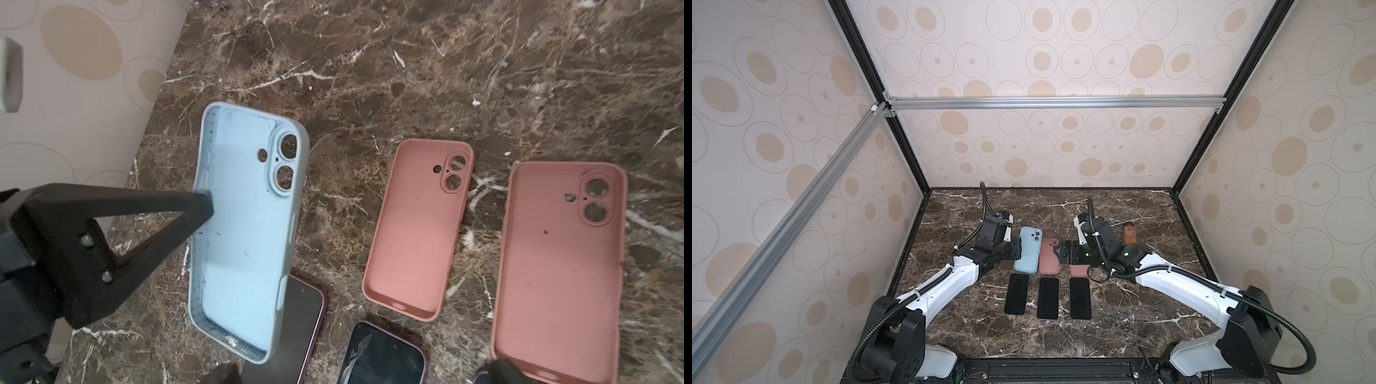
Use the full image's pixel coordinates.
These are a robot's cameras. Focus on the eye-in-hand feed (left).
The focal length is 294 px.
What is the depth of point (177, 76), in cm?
52.8
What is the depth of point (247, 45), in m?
0.46
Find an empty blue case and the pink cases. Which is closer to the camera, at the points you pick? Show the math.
Empty blue case: at (240, 230), depth ≈ 19.2 cm
Pink cases: at (418, 226), depth ≈ 26.9 cm
Comparison: 19.2 < 26.9
Closer to the camera: empty blue case
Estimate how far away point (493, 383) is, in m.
0.09
